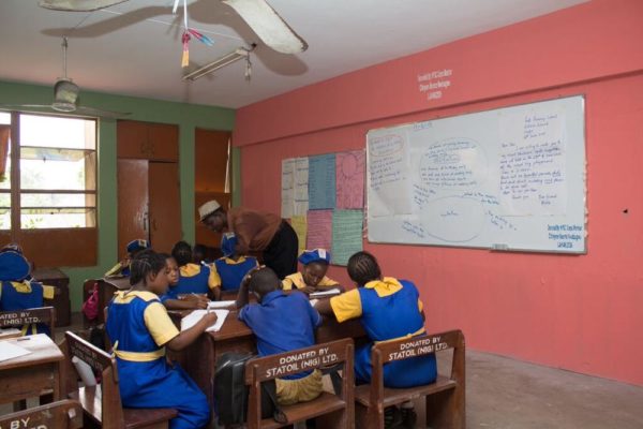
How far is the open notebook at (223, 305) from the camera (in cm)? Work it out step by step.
Edges: (207, 305), (236, 303)
Actual span: about 16.4 cm
Apparent span = sqrt((236 - 207)^2 + (305 - 303)^2) = 29 px
Focal length: about 520 px
Depth = focal length * actual span / apparent span = 520 * 16.4 / 29 = 294.1 cm
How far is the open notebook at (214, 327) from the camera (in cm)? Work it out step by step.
Edges: (180, 320), (225, 320)
Actual span: about 21.6 cm
Apparent span = 225 - 180 = 45 px
Depth = focal length * actual span / apparent span = 520 * 21.6 / 45 = 249.6 cm
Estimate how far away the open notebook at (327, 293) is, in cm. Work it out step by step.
Edges: (309, 296), (341, 290)
Actual span: about 20.0 cm
Apparent span = sqrt((341 - 309)^2 + (296 - 290)^2) = 33 px
Depth = focal length * actual span / apparent span = 520 * 20.0 / 33 = 315.2 cm
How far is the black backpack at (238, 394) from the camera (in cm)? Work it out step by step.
Edges: (235, 352), (235, 428)
Actual span: about 30.2 cm
Apparent span = 428 - 352 = 76 px
Depth = focal length * actual span / apparent span = 520 * 30.2 / 76 = 206.6 cm
